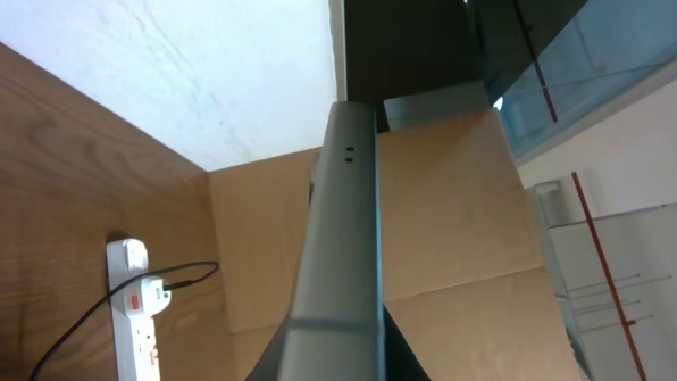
Of the spot at [225, 362] and the spot at [616, 292], is the latter farther from the camera? Return a boolean.
Answer: true
How far would I have to move to get from the spot at [571, 239] to the spot at [256, 163] in a straight line?
Answer: 2.70 m
Report the point-to-point distance between the spot at [603, 149] and the spot at [574, 123].
Answer: 0.58 m
Would you say the spot at [571, 239] is behind the spot at [222, 66], depth-wise, from the camera's view? Return a boolean.
Answer: true
